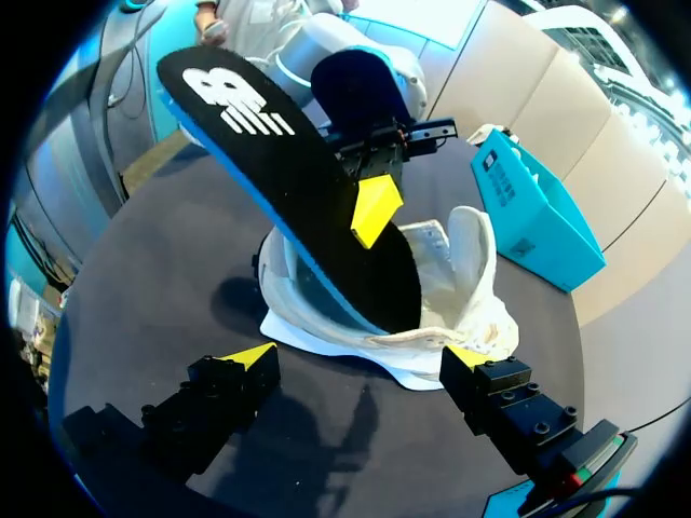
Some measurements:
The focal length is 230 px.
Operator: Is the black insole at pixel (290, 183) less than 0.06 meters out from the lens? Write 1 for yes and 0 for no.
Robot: 0
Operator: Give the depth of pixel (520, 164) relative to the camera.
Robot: 0.335 meters.
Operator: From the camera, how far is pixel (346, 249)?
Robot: 0.113 meters.
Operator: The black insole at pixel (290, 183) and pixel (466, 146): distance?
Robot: 0.813 meters.
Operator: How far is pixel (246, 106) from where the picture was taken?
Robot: 0.073 meters.
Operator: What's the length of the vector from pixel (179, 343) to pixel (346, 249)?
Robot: 0.198 meters.
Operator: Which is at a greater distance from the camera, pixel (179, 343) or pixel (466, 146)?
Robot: Pixel (466, 146).
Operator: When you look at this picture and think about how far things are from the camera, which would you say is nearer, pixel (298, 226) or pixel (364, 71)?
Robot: Pixel (298, 226).
